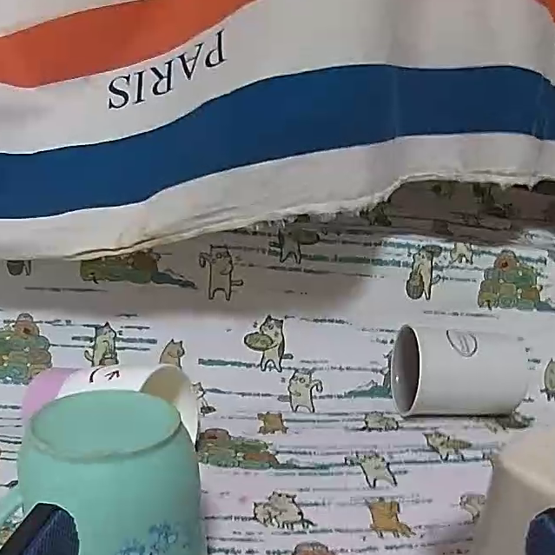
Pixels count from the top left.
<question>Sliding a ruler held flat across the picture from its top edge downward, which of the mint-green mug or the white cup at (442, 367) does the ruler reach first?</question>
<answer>the white cup</answer>
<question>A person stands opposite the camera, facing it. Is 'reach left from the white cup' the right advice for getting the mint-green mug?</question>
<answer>no</answer>
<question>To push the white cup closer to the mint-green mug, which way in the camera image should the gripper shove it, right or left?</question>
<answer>left</answer>
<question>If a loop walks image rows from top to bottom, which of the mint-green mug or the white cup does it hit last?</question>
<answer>the mint-green mug</answer>
